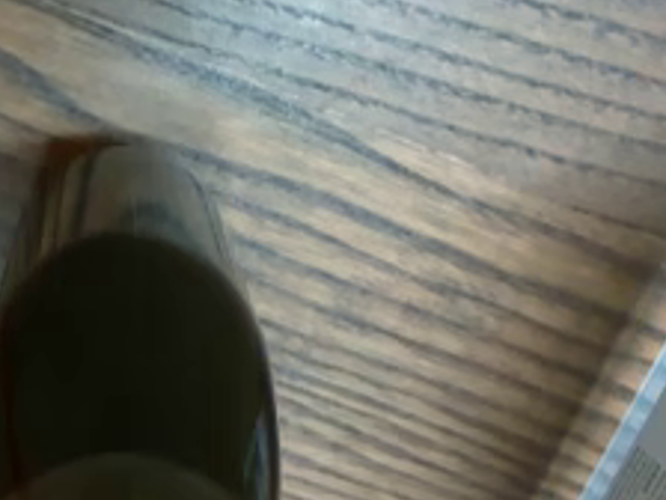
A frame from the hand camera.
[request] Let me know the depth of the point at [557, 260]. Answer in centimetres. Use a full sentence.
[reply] Relative to the camera, the point at [557, 260] sits at a depth of 17.9 centimetres.
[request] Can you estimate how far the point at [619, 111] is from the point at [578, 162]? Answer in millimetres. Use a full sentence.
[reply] A straight line from the point at [578, 162] to the point at [619, 111] would be 10 millimetres long.
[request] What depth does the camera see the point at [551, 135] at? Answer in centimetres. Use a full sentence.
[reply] In camera coordinates, the point at [551, 135] has a depth of 17.1 centimetres.
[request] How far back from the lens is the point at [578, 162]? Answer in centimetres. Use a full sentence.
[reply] From where the picture was taken, the point at [578, 162] is about 17.4 centimetres away.
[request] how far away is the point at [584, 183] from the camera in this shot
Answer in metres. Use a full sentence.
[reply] From where the picture was taken, the point at [584, 183] is about 0.175 metres away.
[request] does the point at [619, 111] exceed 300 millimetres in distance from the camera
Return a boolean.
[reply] false
